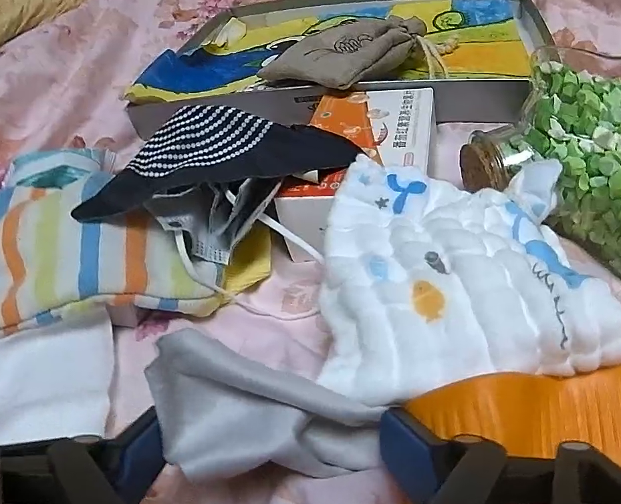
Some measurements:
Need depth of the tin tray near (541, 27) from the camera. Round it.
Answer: The camera is 15in from the tin tray near (541, 27).
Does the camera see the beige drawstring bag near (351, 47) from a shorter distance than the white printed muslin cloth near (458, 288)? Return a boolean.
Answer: false
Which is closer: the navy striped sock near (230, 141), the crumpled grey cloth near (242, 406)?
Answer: Pretty sure it's the crumpled grey cloth.
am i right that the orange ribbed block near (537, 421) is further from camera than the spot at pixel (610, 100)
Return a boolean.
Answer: false
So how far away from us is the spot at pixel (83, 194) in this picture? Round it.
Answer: It's roughly 10in from the lens.
